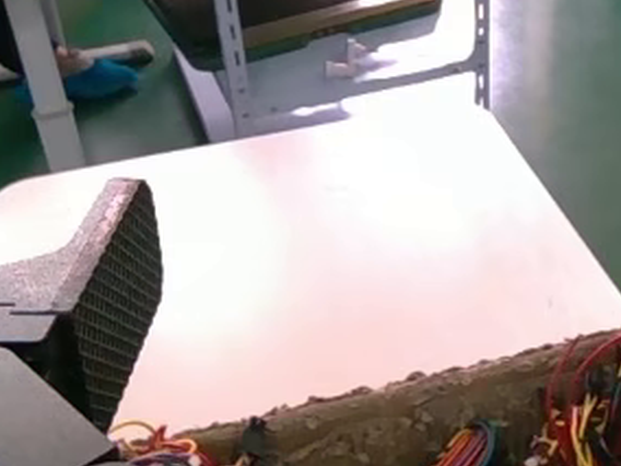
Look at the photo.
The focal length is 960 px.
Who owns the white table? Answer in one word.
Unknown
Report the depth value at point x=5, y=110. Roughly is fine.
~230 centimeters
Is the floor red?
No, it's green.
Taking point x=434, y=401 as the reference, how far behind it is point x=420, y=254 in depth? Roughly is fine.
~46 centimeters
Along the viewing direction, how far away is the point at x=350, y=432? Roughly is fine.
~44 centimeters
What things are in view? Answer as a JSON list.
["white table", "black textured gripper finger", "colourful wires", "rough brown strip", "metal shelf frame", "green floor", "blue shoe cover"]
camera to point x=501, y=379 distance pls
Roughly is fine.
~44 centimeters
